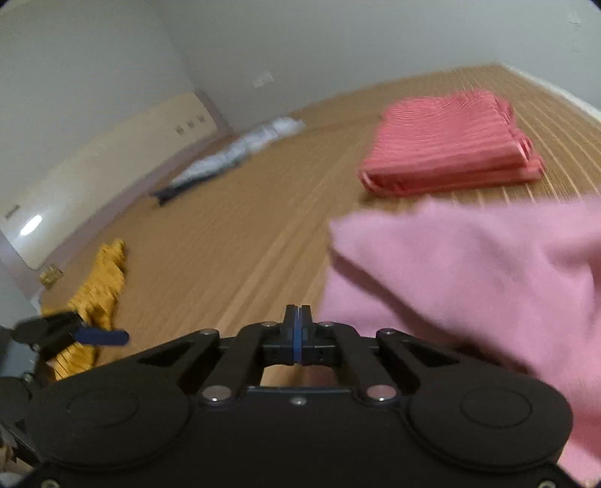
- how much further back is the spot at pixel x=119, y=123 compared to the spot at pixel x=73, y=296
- 801 millimeters more distance.
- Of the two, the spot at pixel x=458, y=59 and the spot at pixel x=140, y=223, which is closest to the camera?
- It's the spot at pixel x=140, y=223.
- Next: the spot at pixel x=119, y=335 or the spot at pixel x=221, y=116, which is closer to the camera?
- The spot at pixel x=119, y=335, by the look of it.
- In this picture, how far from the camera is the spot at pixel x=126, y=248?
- Its depth is about 714 millimeters.
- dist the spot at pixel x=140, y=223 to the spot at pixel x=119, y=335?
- It comes to 791 millimeters.
